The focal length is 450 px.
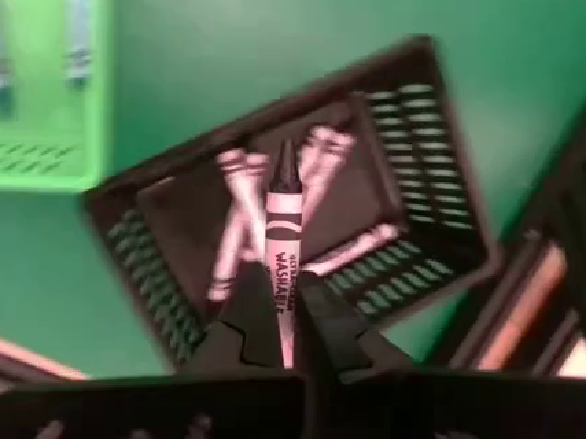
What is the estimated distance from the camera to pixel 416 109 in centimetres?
20.4

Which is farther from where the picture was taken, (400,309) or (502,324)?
(502,324)

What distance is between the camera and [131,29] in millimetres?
197

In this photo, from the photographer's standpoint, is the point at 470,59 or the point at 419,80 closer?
the point at 419,80

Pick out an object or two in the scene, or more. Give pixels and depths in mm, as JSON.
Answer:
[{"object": "black slatted plastic basket", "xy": [417, 173], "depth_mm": 226}]

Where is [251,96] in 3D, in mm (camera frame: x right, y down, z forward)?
(-21, -60, 218)

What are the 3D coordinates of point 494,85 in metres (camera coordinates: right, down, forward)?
(0.107, -0.072, 0.252)

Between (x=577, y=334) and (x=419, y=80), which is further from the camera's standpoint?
(x=577, y=334)

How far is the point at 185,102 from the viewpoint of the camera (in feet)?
0.689

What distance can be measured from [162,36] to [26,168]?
90 mm

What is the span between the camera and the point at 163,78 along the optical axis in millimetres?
205

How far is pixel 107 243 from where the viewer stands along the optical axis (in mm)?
165

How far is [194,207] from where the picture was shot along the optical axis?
218 mm

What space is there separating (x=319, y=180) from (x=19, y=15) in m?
0.155

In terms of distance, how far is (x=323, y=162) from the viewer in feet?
0.750

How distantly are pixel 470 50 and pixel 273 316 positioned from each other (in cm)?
21.7

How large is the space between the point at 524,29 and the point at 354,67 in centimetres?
13.0

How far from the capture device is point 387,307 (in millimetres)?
209
